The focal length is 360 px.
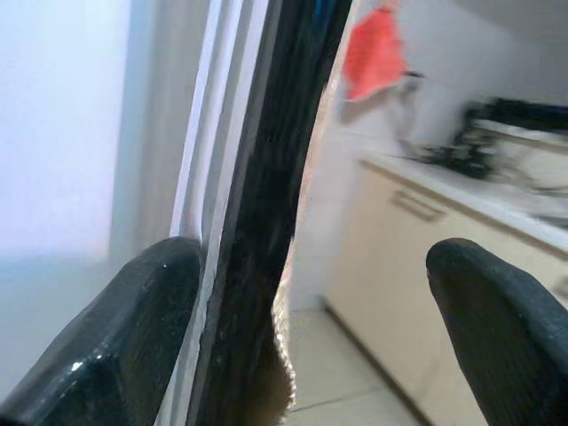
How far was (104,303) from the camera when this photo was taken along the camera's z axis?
0.214ft

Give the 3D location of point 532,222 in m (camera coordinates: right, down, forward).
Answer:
(0.585, 0.023, 0.863)

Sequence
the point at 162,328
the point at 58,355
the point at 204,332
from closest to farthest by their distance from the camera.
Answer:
the point at 58,355 < the point at 162,328 < the point at 204,332

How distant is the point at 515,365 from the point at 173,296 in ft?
0.23

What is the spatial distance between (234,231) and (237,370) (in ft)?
0.13

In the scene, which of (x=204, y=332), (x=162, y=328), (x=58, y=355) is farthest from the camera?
(x=204, y=332)

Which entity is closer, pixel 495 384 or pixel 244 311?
pixel 495 384

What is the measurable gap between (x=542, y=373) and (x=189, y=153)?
3.74 inches

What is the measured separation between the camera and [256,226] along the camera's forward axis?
9.1cm

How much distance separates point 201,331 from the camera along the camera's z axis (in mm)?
100

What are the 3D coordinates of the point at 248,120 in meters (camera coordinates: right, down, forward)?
(-0.010, -0.022, 0.087)

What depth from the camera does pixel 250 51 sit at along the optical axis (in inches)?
3.32

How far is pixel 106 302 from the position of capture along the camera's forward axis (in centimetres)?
6.6

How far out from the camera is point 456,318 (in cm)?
8.9

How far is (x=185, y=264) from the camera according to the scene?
8.5 centimetres

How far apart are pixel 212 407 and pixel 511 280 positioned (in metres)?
0.09

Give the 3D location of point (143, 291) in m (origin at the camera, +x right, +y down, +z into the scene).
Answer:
(-0.028, 0.015, 0.069)

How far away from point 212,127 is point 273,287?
0.05 metres

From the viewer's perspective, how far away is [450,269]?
0.09 metres

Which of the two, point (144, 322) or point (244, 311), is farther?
point (244, 311)

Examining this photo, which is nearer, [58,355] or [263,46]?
[58,355]

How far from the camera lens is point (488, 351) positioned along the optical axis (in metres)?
0.08
